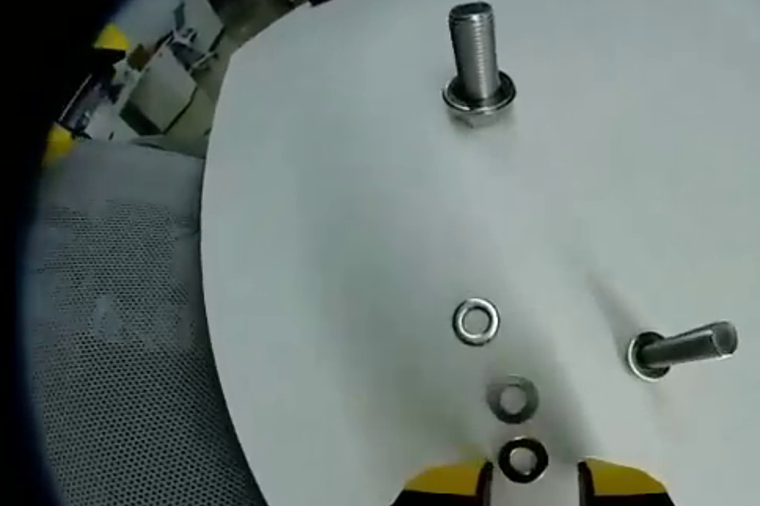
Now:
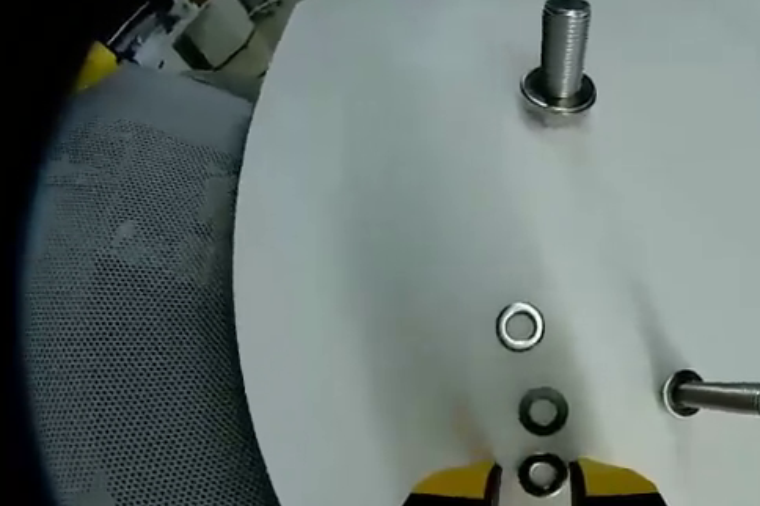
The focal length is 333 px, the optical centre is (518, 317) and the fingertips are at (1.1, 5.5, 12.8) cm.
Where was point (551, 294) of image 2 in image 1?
[503, 284]
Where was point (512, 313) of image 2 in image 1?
[467, 309]
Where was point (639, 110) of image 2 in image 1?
[564, 96]
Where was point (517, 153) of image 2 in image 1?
[449, 158]
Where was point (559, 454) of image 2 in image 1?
[536, 438]
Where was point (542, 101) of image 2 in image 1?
[464, 105]
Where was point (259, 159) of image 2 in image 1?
[217, 210]
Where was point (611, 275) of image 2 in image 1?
[557, 255]
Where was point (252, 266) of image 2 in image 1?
[223, 308]
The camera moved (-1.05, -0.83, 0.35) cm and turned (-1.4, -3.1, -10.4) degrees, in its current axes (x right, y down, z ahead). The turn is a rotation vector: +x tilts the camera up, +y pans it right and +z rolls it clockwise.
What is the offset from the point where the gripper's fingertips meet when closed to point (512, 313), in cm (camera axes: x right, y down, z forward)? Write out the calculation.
In image 1: (467, 309)
Lens distortion: small
Corrected for the turn = (467, 309) rotated by (1.4, 3.1, 10.4) degrees = (488, 294)
Parallax in x = 488 - 512 = -24 px
Pixels from centre = 488 - 518 = -30 px
Depth = (focal length * move right - pixels from centre * move ahead) / parallax = (333 * (-1.05) - (-30) * 0.35) / (-24) = (-349.65 - (-10.5)) / (-24) = -339.15 / (-24) = 14.1 cm
Right of the camera = (x - centre x) * depth / focal length = (512 - 518) * 14.1 / 333 = -0.3 cm
Down from the camera = (y - centre y) * depth / focal length = (313 - 317) * 14.1 / 333 = -0.2 cm
Offset = (right, down, depth) - fingertips = (-0.3, -0.2, 14.1) - (1.1, 5.5, 12.8) = (-1.4, -5.7, 1.3) cm
Between the fingers? no
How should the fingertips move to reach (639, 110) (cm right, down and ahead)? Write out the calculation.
In image 1: (564, 96)
Lens distortion: too large to triangulate
Depth ≈ 15.1 cm
Right of the camera ≈ 6.8 cm
Down from the camera ≈ -11.6 cm
Offset = (right, down, depth) - fingertips = (6.8, -11.6, 15.1) - (1.1, 5.5, 12.8) = (5.7, -17.1, 2.3) cm
Between the fingers? no
